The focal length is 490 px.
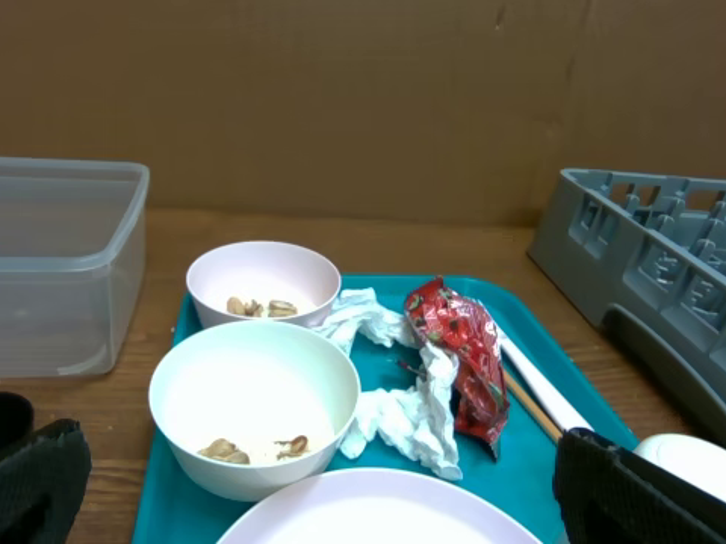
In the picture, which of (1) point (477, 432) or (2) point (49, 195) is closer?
(1) point (477, 432)

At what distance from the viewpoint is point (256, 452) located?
268 mm

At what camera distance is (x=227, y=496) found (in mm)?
244

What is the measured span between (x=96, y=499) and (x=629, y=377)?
0.40 metres

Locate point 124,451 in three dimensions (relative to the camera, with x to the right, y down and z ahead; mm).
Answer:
(-141, 106, 279)

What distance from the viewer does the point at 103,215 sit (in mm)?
423

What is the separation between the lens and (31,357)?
307 millimetres

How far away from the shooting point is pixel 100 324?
301 millimetres

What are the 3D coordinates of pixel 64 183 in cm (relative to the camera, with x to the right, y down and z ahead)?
(-25.9, -7.7, 40.5)

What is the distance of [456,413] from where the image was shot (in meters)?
0.33

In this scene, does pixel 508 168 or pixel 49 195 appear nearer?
pixel 49 195

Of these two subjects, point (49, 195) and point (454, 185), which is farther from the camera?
point (454, 185)

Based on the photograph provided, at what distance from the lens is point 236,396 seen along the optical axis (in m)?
0.31

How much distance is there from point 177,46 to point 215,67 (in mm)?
42

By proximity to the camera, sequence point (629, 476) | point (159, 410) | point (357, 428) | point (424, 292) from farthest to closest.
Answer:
point (424, 292) → point (357, 428) → point (159, 410) → point (629, 476)

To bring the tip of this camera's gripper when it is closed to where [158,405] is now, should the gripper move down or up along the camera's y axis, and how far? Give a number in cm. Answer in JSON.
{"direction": "down", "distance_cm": 3.7}

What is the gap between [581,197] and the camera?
1.669 ft

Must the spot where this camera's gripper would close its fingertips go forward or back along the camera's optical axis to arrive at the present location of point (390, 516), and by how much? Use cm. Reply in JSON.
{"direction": "forward", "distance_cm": 16.0}

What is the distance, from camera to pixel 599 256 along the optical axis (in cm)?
47.7

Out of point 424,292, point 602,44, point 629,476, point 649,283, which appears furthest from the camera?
point 602,44

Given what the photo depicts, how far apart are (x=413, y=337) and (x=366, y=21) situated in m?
0.34

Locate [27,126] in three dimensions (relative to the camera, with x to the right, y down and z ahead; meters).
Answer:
(-0.366, -0.160, 0.505)

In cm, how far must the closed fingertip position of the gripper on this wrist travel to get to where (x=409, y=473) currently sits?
18.6

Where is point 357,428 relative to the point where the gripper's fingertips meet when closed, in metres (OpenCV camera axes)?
(0.005, 0.059, 0.199)

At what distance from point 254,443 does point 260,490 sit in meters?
0.04

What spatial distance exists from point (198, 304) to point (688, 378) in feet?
1.16

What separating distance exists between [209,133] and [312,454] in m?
0.42
